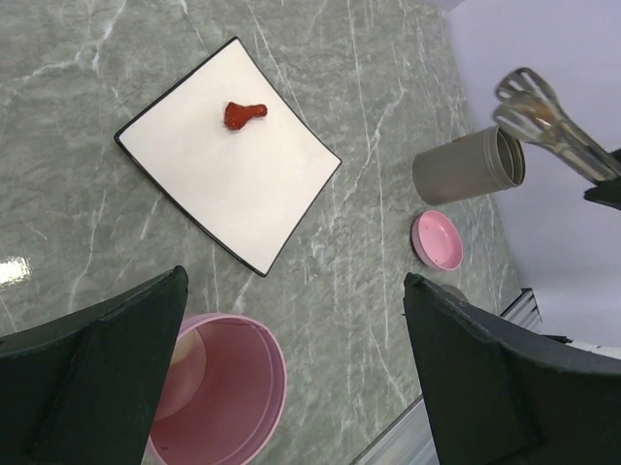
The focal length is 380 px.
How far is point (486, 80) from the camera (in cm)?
88.6
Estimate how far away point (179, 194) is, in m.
0.402
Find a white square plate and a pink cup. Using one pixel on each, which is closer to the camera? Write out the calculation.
White square plate: at (246, 183), depth ~ 45.8 cm
Pink cup: at (229, 416), depth ~ 31.6 cm
Compare the depths: 31.6 < 45.8
Closer: pink cup
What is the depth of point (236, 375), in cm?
34.1
